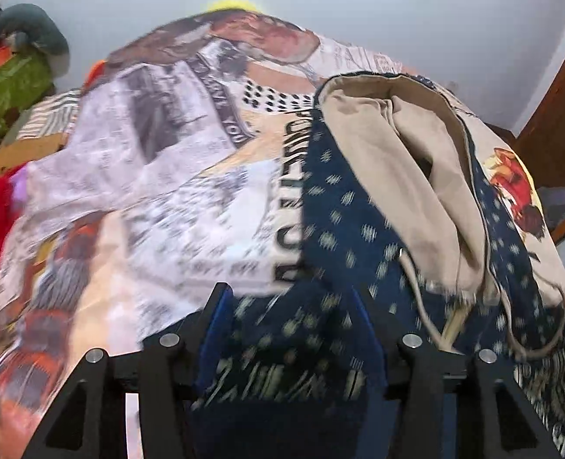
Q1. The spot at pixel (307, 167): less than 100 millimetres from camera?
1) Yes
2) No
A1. 2) No

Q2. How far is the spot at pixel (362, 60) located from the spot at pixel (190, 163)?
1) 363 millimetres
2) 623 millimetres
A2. 1) 363 millimetres

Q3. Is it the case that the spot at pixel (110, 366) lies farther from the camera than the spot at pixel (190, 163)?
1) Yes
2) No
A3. 2) No

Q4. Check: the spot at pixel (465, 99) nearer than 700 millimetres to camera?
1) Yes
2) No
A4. 2) No

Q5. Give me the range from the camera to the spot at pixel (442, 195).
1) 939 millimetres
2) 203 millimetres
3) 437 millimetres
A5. 2) 203 millimetres

